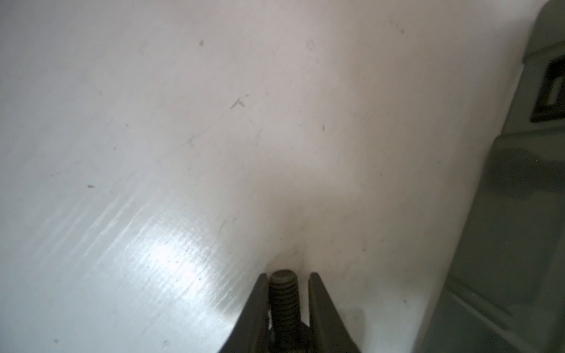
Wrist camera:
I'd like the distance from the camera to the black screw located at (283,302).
Its depth is about 9 cm.

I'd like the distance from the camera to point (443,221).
Its depth is about 11 cm.

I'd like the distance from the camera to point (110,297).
Its depth is about 9 cm.

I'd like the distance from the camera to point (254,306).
Its depth is about 7 cm.

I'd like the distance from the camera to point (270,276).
Its depth is about 10 cm.

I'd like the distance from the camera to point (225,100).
Its depth is about 9 cm.

